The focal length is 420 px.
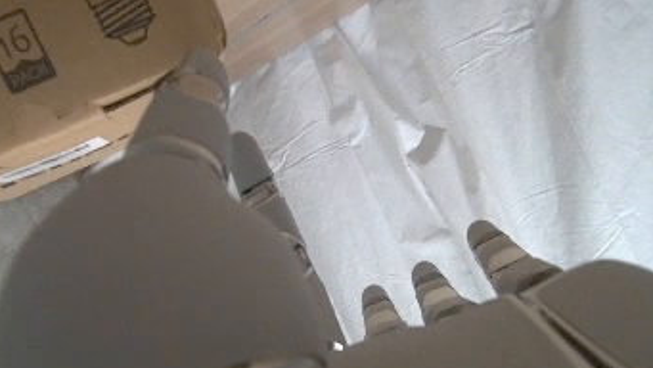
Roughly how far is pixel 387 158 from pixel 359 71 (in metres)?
0.152

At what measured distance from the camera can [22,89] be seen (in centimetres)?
15.3

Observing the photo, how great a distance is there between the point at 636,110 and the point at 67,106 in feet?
2.202

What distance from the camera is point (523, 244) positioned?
72.5 centimetres

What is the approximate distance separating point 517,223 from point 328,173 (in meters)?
0.353

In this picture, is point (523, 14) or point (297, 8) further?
point (523, 14)

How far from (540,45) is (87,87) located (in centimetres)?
63.9

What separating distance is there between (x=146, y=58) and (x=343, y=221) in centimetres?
72.7

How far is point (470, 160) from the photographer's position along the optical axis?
73.6cm

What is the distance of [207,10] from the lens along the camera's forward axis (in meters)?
0.168

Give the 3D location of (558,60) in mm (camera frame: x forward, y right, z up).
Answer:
(624, 328, 158)

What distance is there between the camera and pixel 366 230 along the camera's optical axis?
0.861 meters

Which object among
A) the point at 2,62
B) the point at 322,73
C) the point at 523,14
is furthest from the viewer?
the point at 322,73

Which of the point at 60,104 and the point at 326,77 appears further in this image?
the point at 326,77

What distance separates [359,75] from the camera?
785mm

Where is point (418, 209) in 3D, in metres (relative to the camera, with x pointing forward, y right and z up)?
(0.805, 0.174, -0.048)

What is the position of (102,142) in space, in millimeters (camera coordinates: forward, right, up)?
(213, -112, 18)

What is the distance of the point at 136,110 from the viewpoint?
180 millimetres

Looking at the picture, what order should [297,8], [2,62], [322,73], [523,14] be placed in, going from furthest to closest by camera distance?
[322,73] → [523,14] → [297,8] → [2,62]

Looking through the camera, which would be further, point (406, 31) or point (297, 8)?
point (406, 31)

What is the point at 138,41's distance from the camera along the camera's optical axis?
16.1 centimetres

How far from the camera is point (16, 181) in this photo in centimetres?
21.1

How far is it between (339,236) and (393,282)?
14.2 cm
